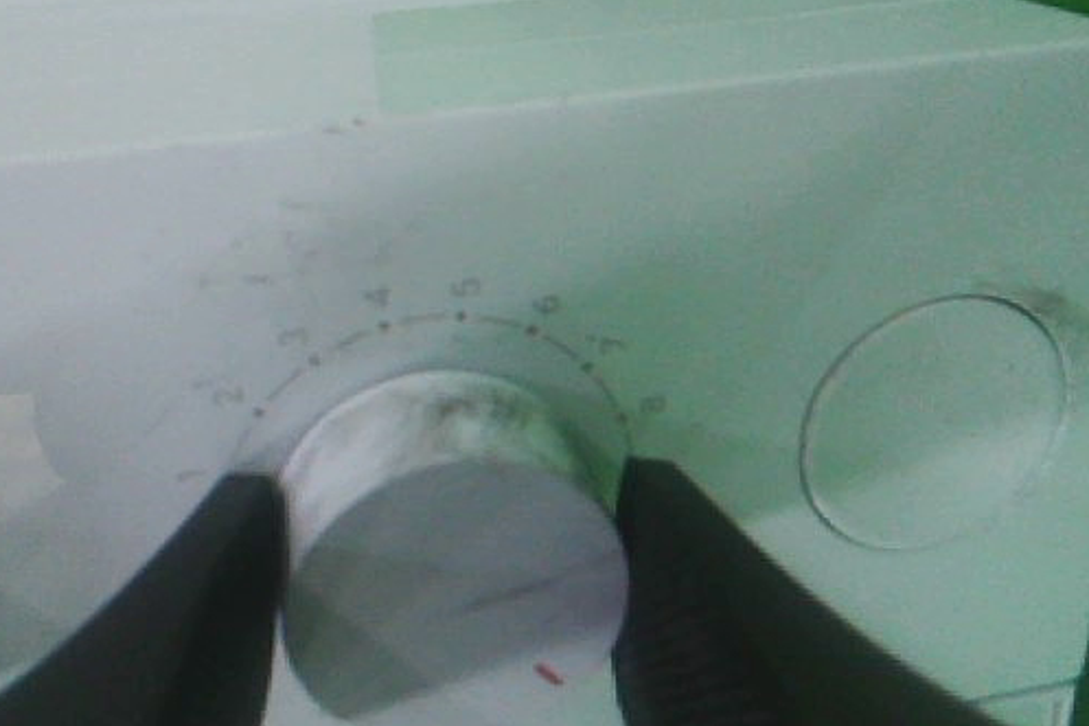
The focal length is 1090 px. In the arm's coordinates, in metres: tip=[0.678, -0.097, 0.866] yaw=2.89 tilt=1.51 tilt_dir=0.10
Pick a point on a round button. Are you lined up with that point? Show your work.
Round button: pixel (932, 417)
Spot straight below the gripper: (429, 551)
Error right in the picture ≈ -0.014 m (measured parallel to the ground, though from here the point appears right of the landing spot)
Error up in the picture ≈ 0.002 m
Picture right, in the arm's axes = (cos(yaw), sin(yaw)) = (cos(2.89), sin(2.89)) = (-0.969, 0.249)
Picture up, in the arm's axes = (-sin(yaw), cos(yaw)) = (-0.249, -0.969)
Move = error right × picture right + error up × picture up = -0.014 × (-0.969, 0.249) + 0.002 × (-0.249, -0.969) = (0.013, -0.005) m
New position = tip + move = (0.678, -0.097) + (0.013, -0.005) = (0.691, -0.102) m
Distance to move = √(0.013² + (-0.005)²) = 0.014 m
Lined up (within 0.02 m)? 0.014 < 0.02, so yes
